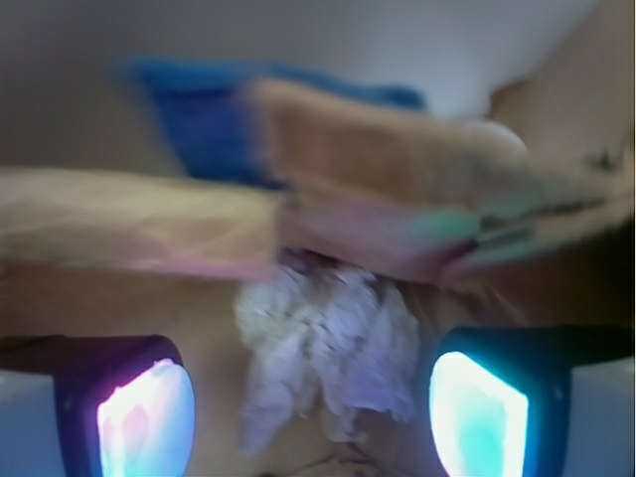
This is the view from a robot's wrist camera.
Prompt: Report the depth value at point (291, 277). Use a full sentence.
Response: In camera coordinates, point (291, 277) has a depth of 3.7 in.

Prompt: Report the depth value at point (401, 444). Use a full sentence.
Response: In camera coordinates, point (401, 444) has a depth of 4.8 in.

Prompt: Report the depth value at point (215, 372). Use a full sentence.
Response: In camera coordinates, point (215, 372) has a depth of 4.9 in.

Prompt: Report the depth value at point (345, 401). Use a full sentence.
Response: In camera coordinates, point (345, 401) has a depth of 3.4 in.

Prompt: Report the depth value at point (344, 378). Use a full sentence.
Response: In camera coordinates, point (344, 378) has a depth of 3.4 in.

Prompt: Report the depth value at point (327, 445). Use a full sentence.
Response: In camera coordinates, point (327, 445) has a depth of 4.8 in.

